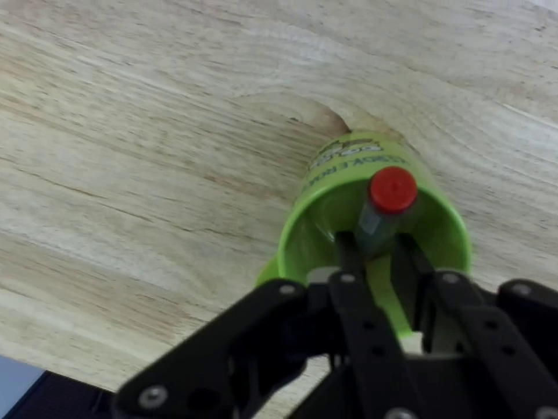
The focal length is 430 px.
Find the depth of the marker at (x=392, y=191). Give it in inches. 6.0 in
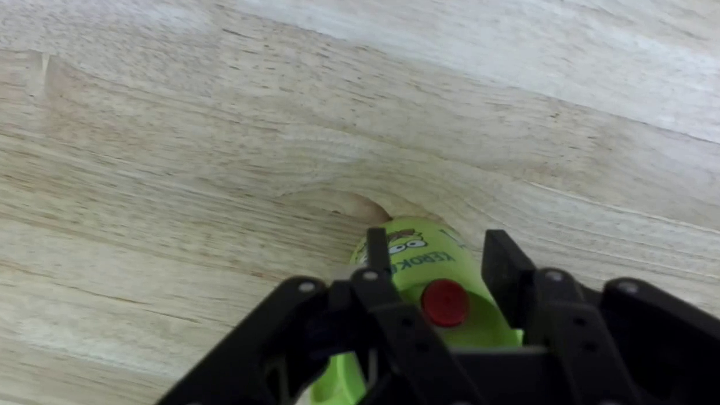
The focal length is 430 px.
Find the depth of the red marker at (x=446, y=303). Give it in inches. 6.3 in
